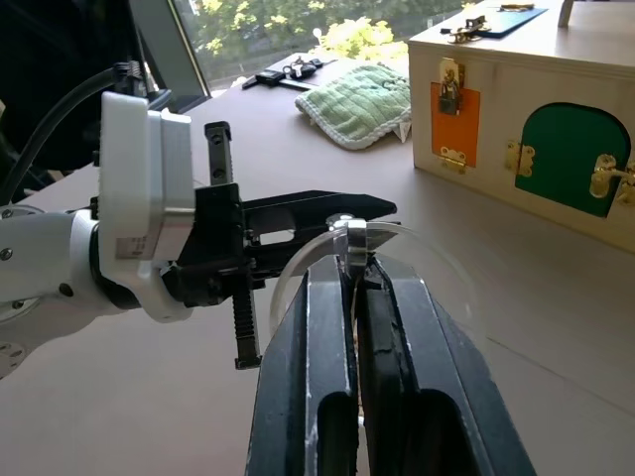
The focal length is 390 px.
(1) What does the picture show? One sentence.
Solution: A dark gripper in the foreground and another robot arm meet at a clear round object over a pale table, with a wooden box and a green cloth behind them.
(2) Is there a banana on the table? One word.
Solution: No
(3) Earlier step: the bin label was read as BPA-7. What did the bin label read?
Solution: The bin label read BPA-7.
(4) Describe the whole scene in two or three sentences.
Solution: A white robot arm with a black gripper reaches in from the left, while dark gripper jaws rise from the bottom, meeting near a clear round object with a metal piece. Behind them on the pale table are a quilted green cloth and a wooden box with an orange panel, a green door and brass-colored latches. A window at the back shows leafy plants outside.
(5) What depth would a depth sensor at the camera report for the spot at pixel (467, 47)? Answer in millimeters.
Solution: 293 millimetres
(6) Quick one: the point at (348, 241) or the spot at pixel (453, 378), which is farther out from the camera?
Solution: the point at (348, 241)
